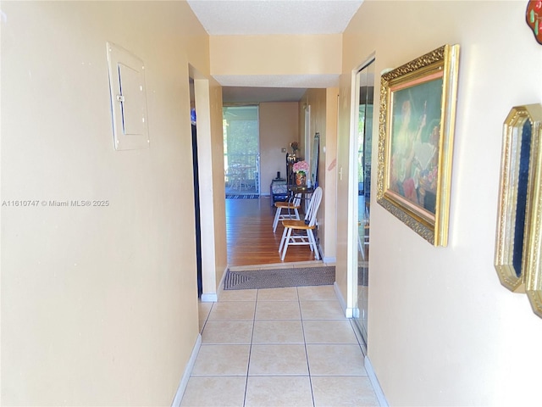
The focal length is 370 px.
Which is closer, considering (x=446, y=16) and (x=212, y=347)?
(x=446, y=16)

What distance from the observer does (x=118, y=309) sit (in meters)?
1.23

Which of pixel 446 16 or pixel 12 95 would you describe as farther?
pixel 446 16

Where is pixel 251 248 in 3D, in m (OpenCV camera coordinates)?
(-0.26, 0.59, 4.87)

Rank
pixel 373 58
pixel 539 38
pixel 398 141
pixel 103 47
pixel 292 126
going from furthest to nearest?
1. pixel 292 126
2. pixel 373 58
3. pixel 398 141
4. pixel 103 47
5. pixel 539 38

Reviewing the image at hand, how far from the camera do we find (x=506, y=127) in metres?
0.81

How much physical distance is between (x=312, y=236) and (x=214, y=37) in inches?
101

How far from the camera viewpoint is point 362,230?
8.73 ft

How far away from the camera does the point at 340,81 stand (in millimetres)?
3121

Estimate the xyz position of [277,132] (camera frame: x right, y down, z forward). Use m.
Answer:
(0.16, -1.73, 9.07)

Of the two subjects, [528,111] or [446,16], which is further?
[446,16]

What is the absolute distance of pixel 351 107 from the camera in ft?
8.95

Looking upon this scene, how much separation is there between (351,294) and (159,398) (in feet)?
5.65

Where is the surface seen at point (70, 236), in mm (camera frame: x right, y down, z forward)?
(-507, 83, 941)

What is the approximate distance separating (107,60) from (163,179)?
0.71 meters

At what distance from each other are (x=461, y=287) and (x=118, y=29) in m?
1.36

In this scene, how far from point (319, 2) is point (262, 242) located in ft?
11.3

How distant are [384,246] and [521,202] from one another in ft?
3.62

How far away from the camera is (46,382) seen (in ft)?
2.76

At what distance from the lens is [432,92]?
3.96 ft

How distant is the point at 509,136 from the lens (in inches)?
31.5

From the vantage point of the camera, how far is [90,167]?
1.05 metres

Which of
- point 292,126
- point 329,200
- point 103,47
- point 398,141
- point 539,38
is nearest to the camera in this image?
point 539,38
